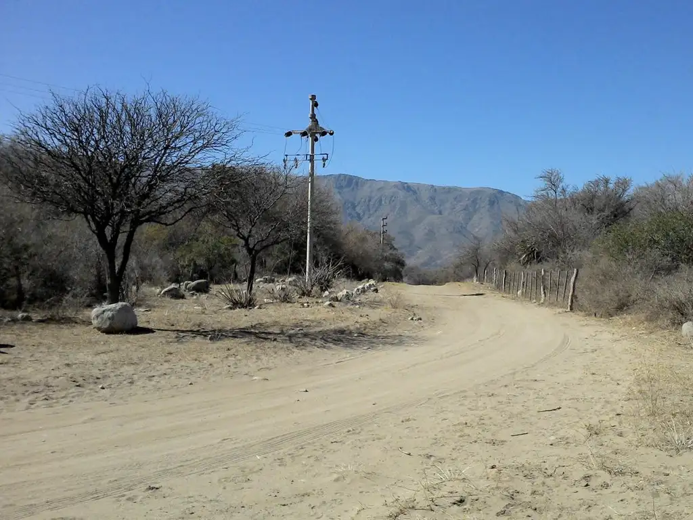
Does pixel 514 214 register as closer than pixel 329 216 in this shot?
No

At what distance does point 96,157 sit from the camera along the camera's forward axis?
46.5 ft

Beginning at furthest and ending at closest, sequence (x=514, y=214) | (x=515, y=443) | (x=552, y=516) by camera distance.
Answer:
1. (x=514, y=214)
2. (x=515, y=443)
3. (x=552, y=516)

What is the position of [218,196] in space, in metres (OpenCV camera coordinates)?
(-3.27, -1.63, 15.53)

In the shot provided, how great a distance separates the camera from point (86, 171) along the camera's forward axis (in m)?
14.2

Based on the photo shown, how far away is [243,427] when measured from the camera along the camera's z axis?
7.56 meters

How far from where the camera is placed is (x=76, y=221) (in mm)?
22984

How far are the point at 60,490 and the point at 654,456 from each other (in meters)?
5.51

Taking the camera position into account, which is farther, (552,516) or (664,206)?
(664,206)

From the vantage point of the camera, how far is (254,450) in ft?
22.0

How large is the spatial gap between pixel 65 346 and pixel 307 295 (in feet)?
41.8

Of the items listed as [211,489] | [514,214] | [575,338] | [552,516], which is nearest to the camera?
[552,516]

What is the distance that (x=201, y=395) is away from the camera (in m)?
9.20

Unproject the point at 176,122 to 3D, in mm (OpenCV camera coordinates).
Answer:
(-4152, -3373, 14906)

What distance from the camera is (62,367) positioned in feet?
33.2

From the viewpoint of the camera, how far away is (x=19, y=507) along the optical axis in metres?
5.15

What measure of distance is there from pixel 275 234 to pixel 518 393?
62.8 feet

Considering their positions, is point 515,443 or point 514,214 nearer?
point 515,443

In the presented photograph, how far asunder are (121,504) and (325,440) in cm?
248

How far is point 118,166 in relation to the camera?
1437cm

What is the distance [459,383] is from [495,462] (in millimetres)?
4023

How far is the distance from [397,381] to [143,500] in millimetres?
5583

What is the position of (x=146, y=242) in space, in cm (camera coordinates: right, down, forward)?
(-1053, -91, 3206)
